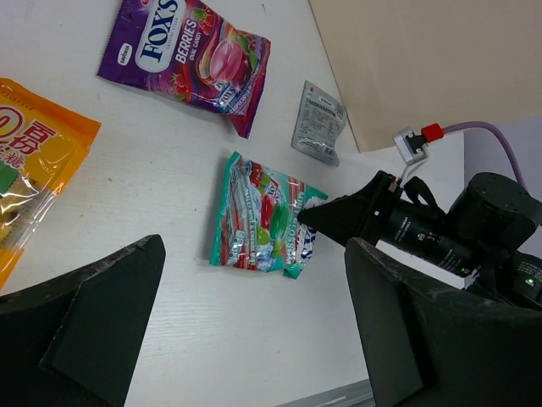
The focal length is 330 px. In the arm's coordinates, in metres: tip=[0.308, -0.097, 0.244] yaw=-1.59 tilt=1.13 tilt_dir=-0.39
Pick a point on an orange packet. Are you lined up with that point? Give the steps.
Orange packet: at (46, 139)
Spot straight below the gripper: (120, 244)
Offset right in the picture ~ -0.072 m
Offset up in the picture ~ 0.076 m
Picture right, in the arm's axes = (cos(yaw), sin(yaw)) = (cos(-1.59), sin(-1.59)) = (-0.019, -1.000)
Picture up, in the arm's axes = (-sin(yaw), cos(yaw)) = (1.000, -0.019)
Move = offset right * picture right + offset up * picture up = -0.072 * (-0.019, -1.000) + 0.076 * (1.000, -0.019) = (0.077, 0.071) m
New position = tip + move = (0.308, -0.097) + (0.077, 0.071) = (0.385, -0.026) m
Distance to move = sqrt(0.077**2 + 0.071**2) = 0.105 m
Lined up (within 0.02 m)? 0.105 >= 0.02, so no
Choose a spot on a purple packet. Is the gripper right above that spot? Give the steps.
Purple packet: at (172, 48)
Spot straight below the gripper: (120, 244)
Offset right in the picture ~ 0.031 m
Offset up in the picture ~ 0.202 m
Picture right, in the arm's axes = (cos(yaw), sin(yaw)) = (cos(-1.59), sin(-1.59)) = (-0.019, -1.000)
Picture up, in the arm's axes = (-sin(yaw), cos(yaw)) = (1.000, -0.019)
Move = offset right * picture right + offset up * picture up = 0.031 * (-0.019, -1.000) + 0.202 * (1.000, -0.019) = (0.201, -0.035) m
New position = tip + move = (0.308, -0.097) + (0.201, -0.035) = (0.509, -0.132) m
Distance to move = sqrt(0.201**2 + (-0.035)**2) = 0.204 m
Lined up (within 0.02 m)? 0.204 >= 0.02, so no
